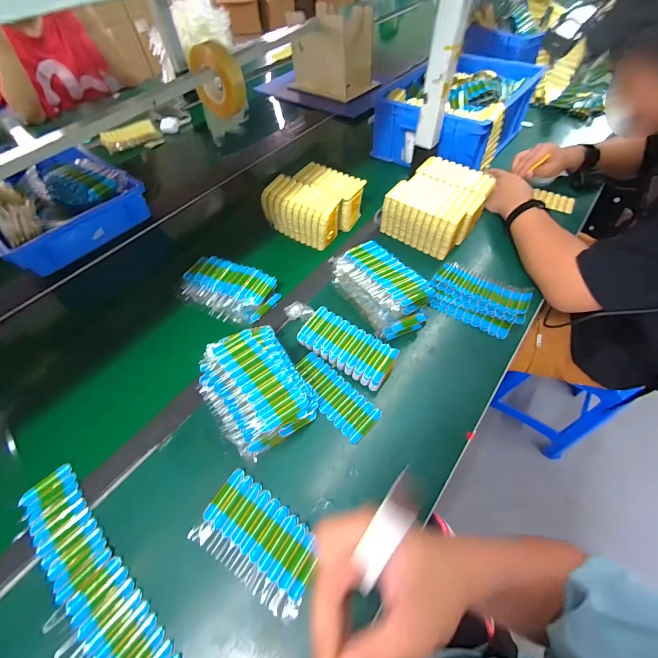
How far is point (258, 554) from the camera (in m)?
0.371
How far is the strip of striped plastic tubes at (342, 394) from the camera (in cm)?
47.8
